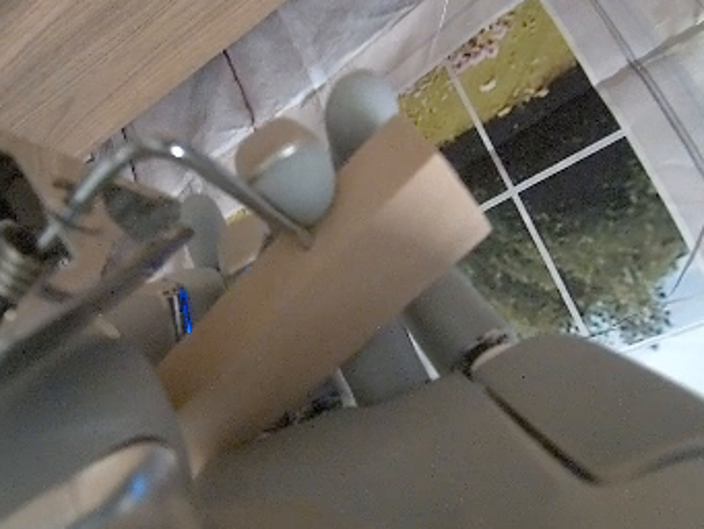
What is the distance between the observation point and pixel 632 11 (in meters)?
0.37

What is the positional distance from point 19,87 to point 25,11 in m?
0.09

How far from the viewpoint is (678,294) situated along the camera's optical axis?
35.1 centimetres

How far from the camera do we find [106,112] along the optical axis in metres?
0.48

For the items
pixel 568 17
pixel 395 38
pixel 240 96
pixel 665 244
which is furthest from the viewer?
pixel 240 96

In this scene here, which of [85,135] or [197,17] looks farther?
[85,135]

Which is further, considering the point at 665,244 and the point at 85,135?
the point at 85,135

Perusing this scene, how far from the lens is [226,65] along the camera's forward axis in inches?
19.74

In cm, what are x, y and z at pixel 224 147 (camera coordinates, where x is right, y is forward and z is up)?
(-14.3, 49.7, 11.8)

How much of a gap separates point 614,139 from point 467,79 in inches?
4.55

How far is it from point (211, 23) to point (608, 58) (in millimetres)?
334

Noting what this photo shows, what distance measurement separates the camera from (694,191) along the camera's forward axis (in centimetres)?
34.6

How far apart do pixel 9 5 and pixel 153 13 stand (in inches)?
4.55

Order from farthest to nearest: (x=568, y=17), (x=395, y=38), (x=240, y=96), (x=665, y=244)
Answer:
(x=240, y=96), (x=395, y=38), (x=568, y=17), (x=665, y=244)

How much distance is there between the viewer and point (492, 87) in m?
0.40

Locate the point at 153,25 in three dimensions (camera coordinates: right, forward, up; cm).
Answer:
(-18.2, 40.7, 20.0)

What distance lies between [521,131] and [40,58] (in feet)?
1.32

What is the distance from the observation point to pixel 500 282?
38.2cm

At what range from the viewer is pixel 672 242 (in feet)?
1.15

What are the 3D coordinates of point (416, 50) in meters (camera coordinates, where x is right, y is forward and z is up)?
(0.052, 0.435, 0.173)

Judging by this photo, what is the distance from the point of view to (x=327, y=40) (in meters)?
0.47

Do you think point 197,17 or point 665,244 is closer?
point 665,244

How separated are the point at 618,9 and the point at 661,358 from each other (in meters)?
0.23
